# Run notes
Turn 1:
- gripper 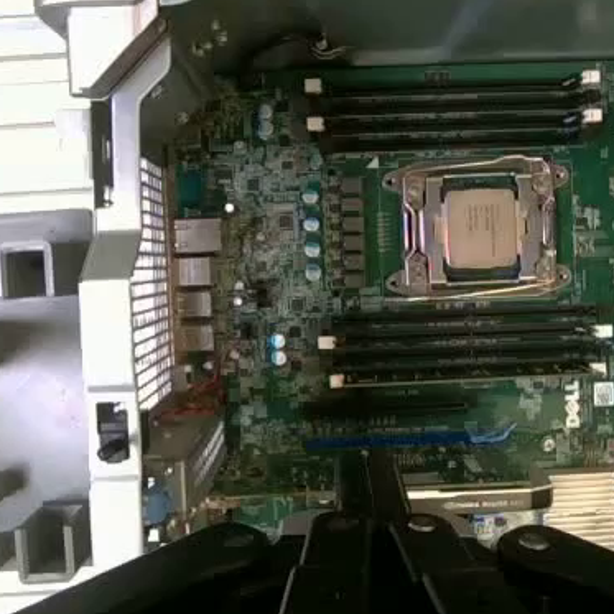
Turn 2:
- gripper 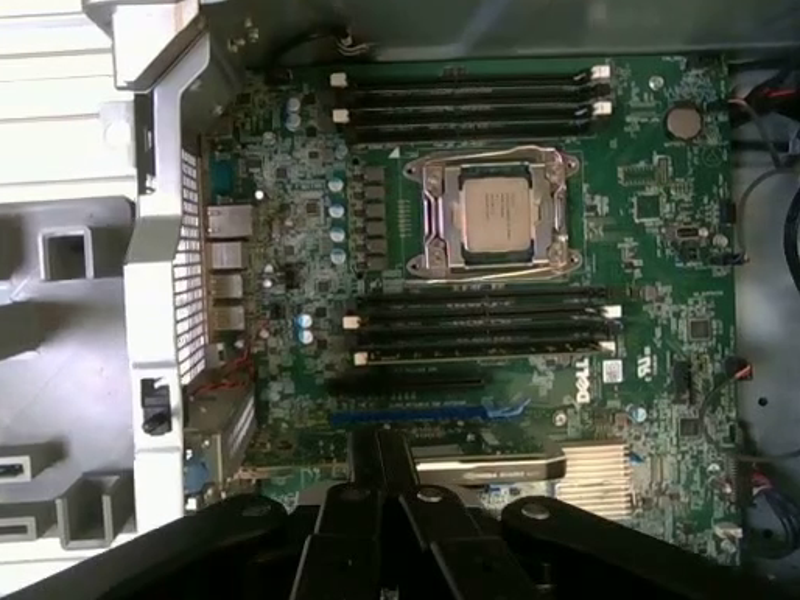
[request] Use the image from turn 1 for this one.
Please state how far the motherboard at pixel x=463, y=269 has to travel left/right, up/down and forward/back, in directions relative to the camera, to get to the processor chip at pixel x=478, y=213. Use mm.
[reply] right by 7 millimetres, then up by 30 millimetres, then back by 2 millimetres
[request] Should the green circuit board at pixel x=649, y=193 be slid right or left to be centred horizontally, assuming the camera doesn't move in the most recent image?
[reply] left
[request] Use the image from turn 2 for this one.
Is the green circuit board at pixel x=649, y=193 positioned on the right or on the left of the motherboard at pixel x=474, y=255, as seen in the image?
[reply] right
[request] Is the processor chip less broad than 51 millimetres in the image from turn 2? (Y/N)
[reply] Y
